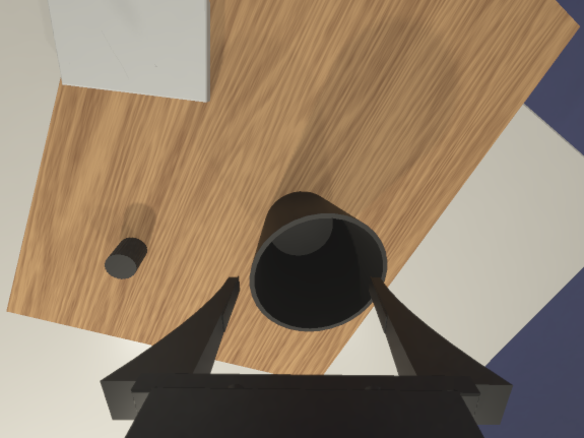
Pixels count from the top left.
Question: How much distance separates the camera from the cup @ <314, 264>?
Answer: Approximately 25.6 cm.

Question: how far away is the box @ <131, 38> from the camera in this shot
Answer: Approximately 17.4 cm.

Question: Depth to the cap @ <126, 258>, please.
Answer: Approximately 22.2 cm.

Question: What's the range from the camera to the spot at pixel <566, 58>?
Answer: Approximately 112.9 cm.

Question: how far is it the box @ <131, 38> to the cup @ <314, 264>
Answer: Approximately 19.9 cm.

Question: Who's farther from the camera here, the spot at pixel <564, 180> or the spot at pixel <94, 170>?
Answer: The spot at pixel <564, 180>.

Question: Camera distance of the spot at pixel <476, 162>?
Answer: Approximately 25.9 cm.

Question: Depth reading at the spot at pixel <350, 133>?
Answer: Approximately 23.4 cm.

